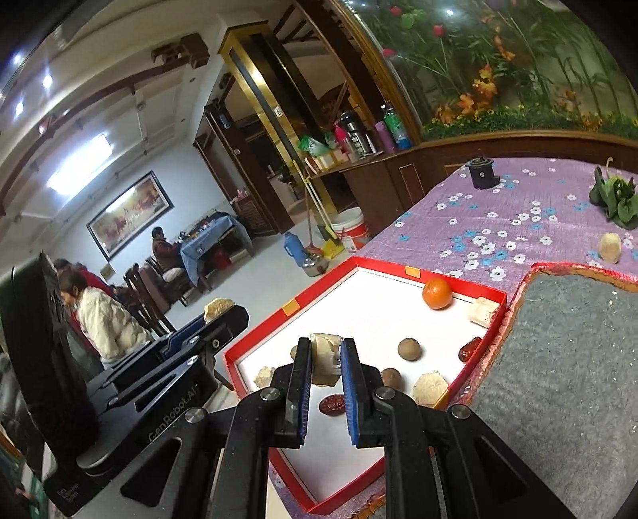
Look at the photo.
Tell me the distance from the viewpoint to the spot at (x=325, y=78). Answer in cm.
Roughly 172.0 cm from the viewpoint.
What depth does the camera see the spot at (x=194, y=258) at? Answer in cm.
319.9 cm or so.
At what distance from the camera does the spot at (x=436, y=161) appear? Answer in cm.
The spot at (x=436, y=161) sits about 125.7 cm away.
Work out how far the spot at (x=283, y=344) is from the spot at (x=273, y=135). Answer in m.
It's about 2.379 m.
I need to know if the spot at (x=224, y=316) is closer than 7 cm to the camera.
no
